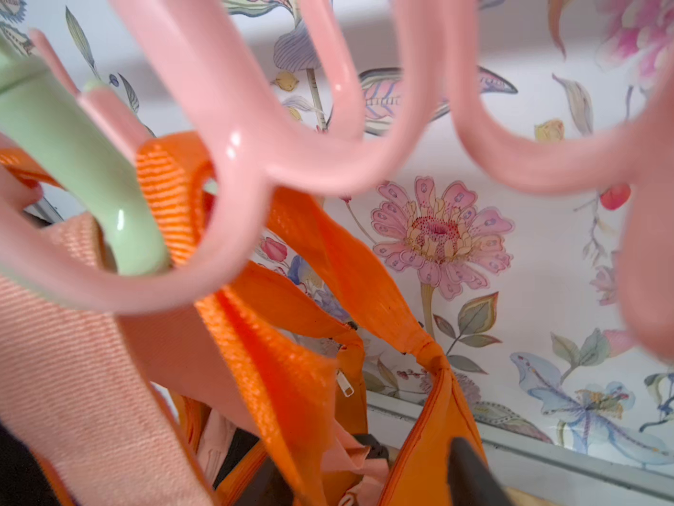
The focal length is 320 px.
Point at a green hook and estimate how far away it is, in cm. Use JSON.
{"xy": [71, 150], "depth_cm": 6.8}
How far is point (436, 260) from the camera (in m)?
0.362
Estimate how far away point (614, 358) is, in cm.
35.1
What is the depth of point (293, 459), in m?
0.079
